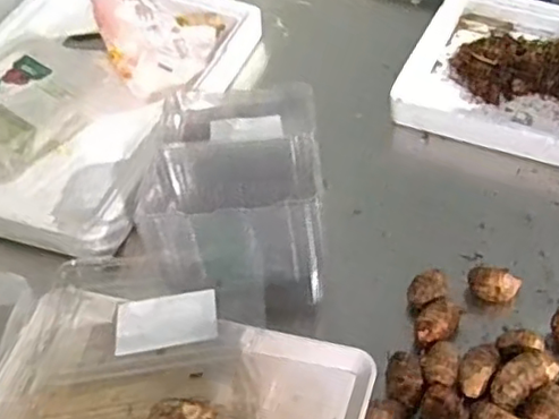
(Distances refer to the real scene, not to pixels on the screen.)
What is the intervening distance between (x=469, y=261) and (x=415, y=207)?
0.104 metres

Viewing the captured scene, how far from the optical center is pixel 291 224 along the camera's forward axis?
0.662 m

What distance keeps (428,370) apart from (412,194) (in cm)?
27.6

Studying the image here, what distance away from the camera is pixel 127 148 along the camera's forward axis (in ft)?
3.051

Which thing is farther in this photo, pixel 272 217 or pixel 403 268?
pixel 403 268

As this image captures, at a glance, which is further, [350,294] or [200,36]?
[200,36]

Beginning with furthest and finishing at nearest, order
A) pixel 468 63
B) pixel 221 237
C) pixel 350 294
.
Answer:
pixel 468 63, pixel 350 294, pixel 221 237

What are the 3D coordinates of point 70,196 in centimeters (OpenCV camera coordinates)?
(-23.1, -1.1, 85.9)

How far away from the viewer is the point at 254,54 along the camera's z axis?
108.9cm

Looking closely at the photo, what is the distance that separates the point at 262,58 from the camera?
3.601 ft

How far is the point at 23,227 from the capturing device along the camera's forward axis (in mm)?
807

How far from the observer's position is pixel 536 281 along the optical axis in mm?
748

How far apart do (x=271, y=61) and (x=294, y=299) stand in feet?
1.493

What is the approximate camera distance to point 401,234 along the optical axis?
0.824 meters

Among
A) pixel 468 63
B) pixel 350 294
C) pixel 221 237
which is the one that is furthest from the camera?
pixel 468 63

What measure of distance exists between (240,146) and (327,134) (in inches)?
7.22

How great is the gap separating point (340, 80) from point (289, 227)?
0.407 metres

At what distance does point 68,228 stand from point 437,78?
522 millimetres

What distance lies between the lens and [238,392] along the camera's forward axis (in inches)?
22.18

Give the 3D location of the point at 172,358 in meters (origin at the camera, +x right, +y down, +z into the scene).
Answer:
(-0.082, 0.121, 0.568)

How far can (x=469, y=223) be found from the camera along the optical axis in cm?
81.7

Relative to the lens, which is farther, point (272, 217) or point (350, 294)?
point (350, 294)

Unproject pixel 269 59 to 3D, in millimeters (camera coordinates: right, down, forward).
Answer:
(-8, -227, 1096)
